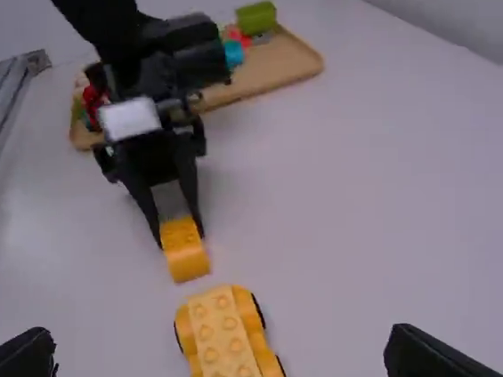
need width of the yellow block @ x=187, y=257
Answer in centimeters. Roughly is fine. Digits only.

3

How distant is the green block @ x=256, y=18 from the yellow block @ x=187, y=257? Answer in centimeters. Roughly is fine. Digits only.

48

